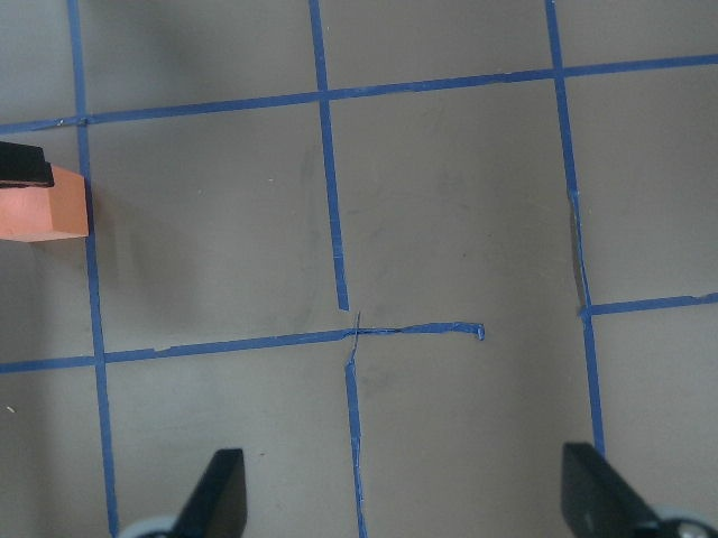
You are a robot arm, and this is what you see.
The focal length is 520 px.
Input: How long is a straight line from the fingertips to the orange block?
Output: 43.0 centimetres
